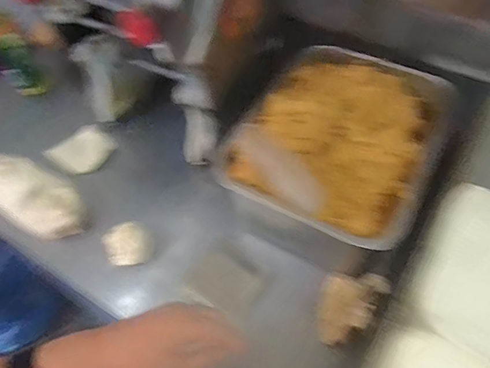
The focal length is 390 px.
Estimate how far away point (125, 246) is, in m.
0.579
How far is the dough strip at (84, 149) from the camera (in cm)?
74.1
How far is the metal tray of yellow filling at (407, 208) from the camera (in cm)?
56.4
